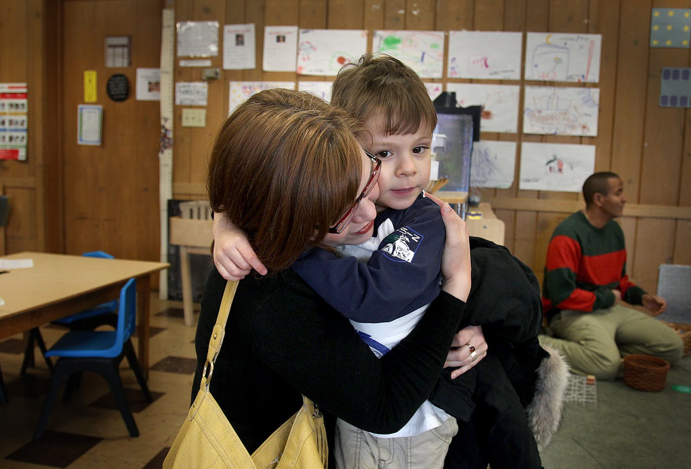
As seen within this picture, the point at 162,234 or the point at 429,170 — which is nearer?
the point at 429,170

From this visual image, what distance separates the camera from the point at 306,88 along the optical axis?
163 inches

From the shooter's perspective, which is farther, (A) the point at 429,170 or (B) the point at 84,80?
(B) the point at 84,80

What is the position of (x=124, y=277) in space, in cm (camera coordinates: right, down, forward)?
(-108, 21, 253)

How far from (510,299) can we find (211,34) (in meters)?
4.04

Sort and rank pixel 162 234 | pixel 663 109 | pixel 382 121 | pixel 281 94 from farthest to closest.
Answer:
pixel 162 234
pixel 663 109
pixel 382 121
pixel 281 94

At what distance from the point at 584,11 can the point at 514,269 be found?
140 inches

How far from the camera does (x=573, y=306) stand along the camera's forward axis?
3.16 m

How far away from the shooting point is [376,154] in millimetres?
1163

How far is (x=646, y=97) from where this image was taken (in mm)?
3865

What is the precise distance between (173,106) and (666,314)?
4.32 meters

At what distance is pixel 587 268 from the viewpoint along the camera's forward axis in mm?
3273

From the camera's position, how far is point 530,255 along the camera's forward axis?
4062 mm

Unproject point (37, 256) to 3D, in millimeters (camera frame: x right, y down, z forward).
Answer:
(-1791, 130, 3020)

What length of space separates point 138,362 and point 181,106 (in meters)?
2.42

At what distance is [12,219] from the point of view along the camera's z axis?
5020mm

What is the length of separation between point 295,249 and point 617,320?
3094 mm

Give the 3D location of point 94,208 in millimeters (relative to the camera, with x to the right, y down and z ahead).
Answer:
(-2448, -251, 5078)

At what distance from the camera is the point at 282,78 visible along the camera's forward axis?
168 inches

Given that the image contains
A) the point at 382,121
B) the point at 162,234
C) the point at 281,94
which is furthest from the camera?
the point at 162,234

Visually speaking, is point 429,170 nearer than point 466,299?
No

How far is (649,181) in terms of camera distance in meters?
3.90

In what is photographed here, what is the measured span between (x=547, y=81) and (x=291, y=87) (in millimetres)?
1940
